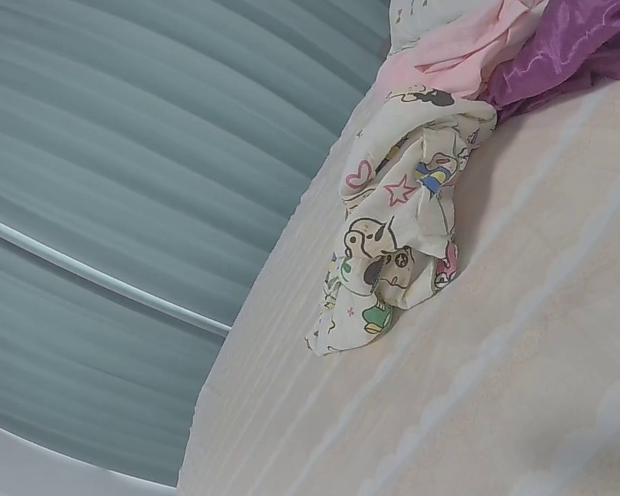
Estimate depth: the point at x=236, y=217. -> 5.3 feet
Q: distance between the point at x=600, y=86 and the point at x=319, y=130? -> 4.5 feet
What's farther from the viewpoint: the point at x=319, y=130 or the point at x=600, y=86? -> the point at x=319, y=130
am i right that the point at x=188, y=416 is further from camera than the point at x=252, y=157 -> yep
For this image, is the point at x=587, y=164 less than 1 foot away from the camera? -> yep
Find the distance between the point at x=294, y=58 and the camera. -> 4.6 feet
If you stretched a string from the point at x=252, y=157 straight to the point at x=587, y=164, how long would it be? -> 4.8 feet
